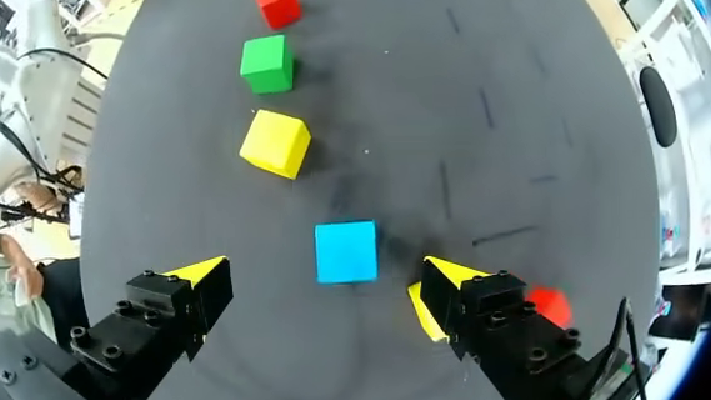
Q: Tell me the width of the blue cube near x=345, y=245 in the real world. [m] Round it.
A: approximately 0.03 m
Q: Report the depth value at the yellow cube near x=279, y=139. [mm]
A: approximately 143 mm
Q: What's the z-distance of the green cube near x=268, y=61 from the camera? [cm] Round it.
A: approximately 16 cm
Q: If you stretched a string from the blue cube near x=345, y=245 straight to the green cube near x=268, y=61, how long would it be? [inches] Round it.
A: approximately 5 in
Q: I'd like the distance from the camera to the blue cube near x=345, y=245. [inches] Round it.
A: approximately 5 in
